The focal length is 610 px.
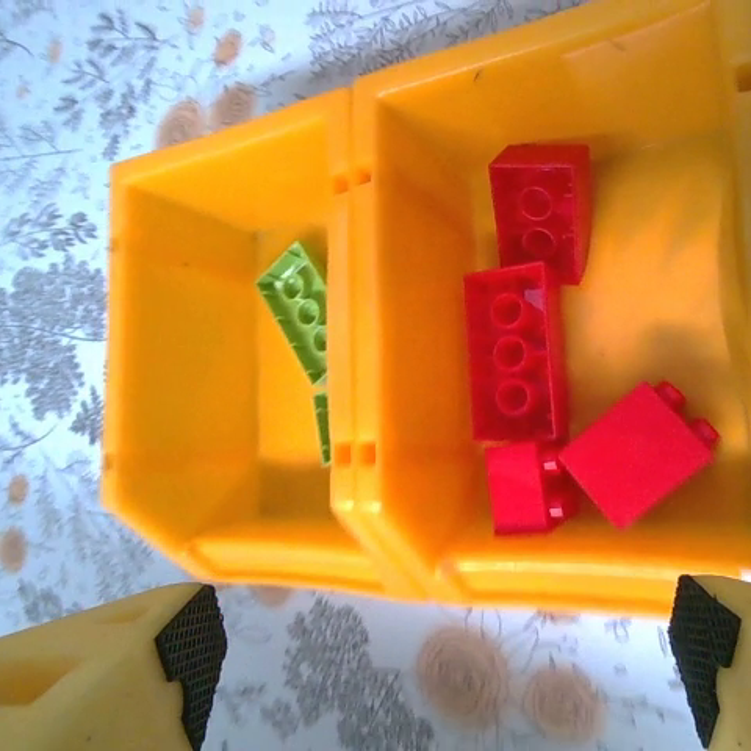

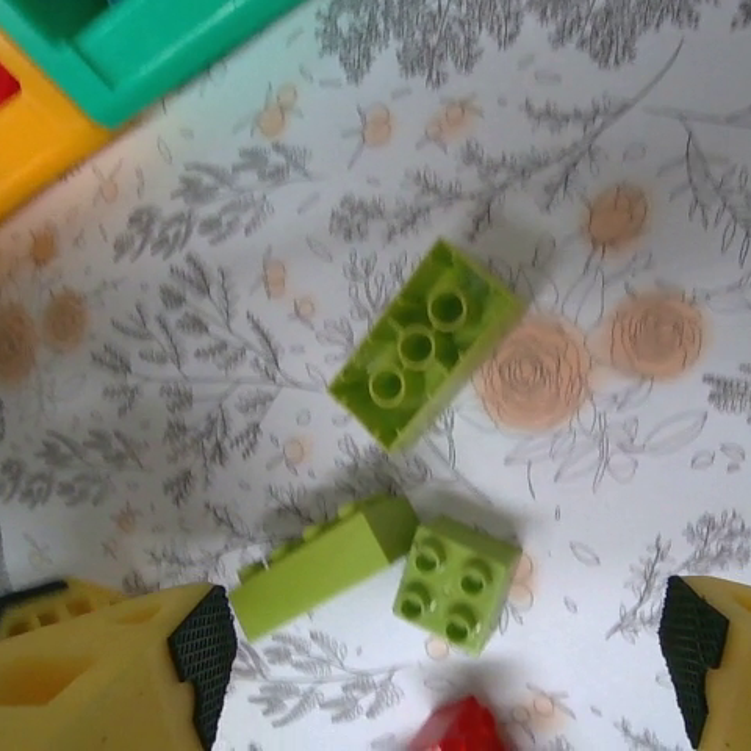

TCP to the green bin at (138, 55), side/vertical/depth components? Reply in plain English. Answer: Approximately 107 mm to the left, 84 mm up and 174 mm forward.
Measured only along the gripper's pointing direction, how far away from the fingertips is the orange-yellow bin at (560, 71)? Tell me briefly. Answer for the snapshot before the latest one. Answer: 135 mm forward.
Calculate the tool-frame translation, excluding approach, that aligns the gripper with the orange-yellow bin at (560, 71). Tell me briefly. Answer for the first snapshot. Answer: 36 mm to the right and 77 mm up.
